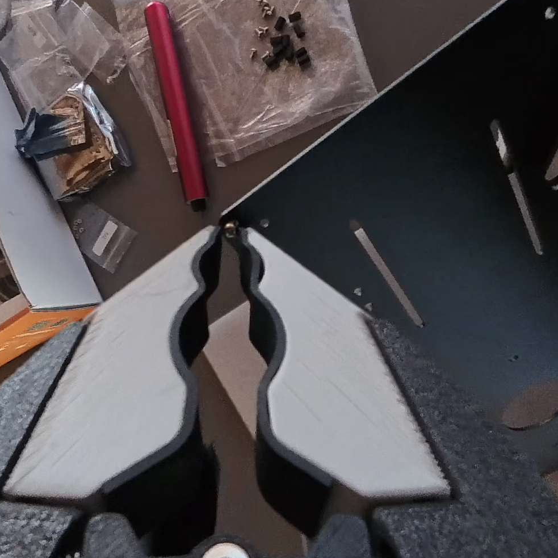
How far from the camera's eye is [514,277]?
19.9cm

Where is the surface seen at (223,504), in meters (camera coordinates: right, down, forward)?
(-0.047, 0.177, 0.356)

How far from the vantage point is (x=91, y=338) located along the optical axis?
0.09 meters

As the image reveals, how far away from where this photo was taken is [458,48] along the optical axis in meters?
0.14

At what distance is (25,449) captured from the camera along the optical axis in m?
0.07

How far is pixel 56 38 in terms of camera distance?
373 millimetres

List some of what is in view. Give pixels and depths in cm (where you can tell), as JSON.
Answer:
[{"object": "red screwdriver", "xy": [176, 96], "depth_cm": 34.5}, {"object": "small brass fastener", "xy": [230, 227]}, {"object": "flat black metal plate", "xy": [454, 232], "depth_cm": 17.6}]

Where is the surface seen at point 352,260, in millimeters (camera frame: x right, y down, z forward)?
(25, -7, 171)

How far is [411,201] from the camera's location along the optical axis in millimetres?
164

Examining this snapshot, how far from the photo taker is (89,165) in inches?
14.10

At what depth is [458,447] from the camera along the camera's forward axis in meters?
0.07
